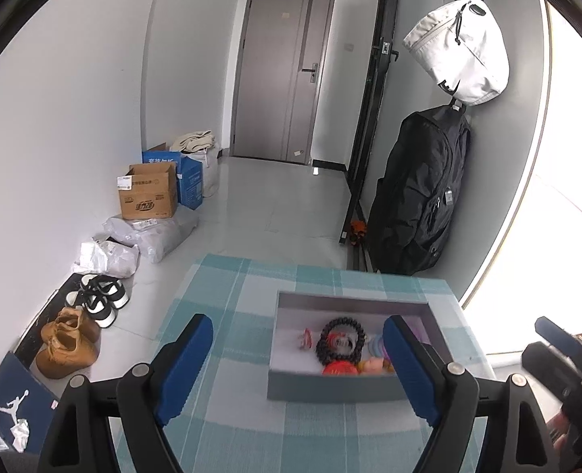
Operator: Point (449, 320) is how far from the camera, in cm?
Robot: ~31.0 centimetres
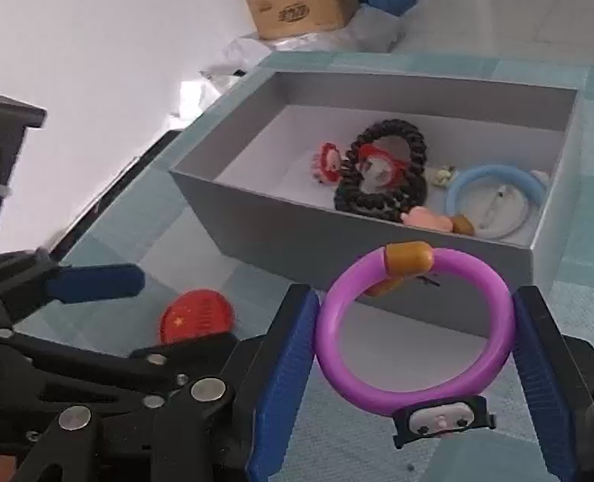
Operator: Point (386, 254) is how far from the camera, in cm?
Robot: ~12.2 centimetres
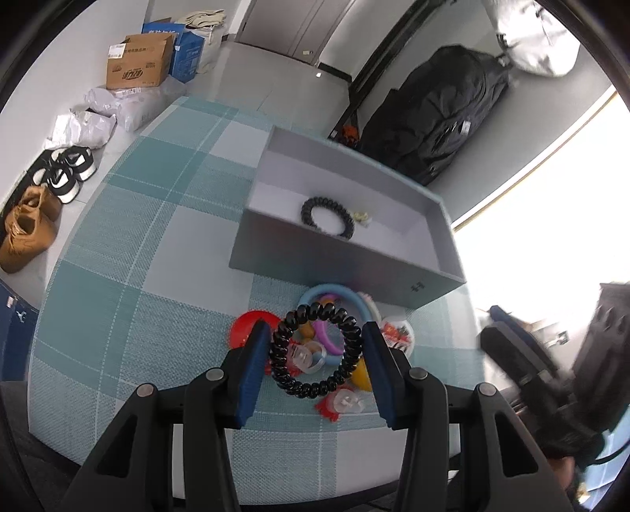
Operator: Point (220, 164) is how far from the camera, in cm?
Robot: ~20.0 centimetres
